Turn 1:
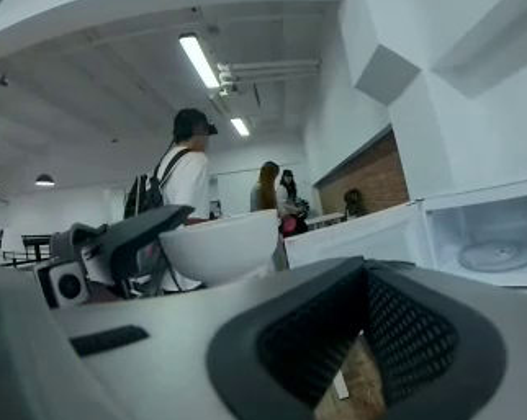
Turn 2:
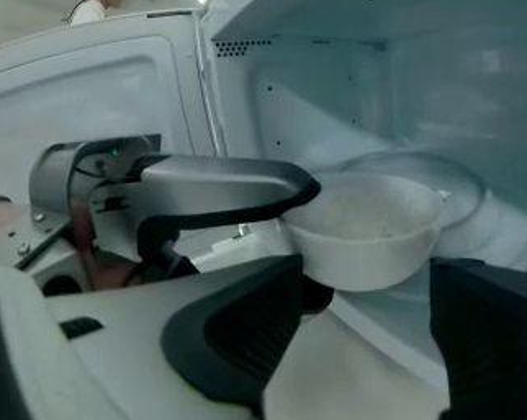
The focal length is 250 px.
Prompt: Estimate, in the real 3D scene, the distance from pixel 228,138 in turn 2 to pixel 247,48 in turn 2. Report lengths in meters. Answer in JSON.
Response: {"result_m": 0.089}

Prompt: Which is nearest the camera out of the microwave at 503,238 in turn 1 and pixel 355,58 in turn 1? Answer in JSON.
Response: {"result": "microwave at 503,238 in turn 1"}

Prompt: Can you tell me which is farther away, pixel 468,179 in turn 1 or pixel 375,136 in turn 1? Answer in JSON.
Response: {"result": "pixel 375,136 in turn 1"}

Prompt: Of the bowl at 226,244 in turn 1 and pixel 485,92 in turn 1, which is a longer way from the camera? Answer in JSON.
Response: {"result": "pixel 485,92 in turn 1"}

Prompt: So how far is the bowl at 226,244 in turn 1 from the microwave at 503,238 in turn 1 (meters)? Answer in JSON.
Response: {"result_m": 0.779}

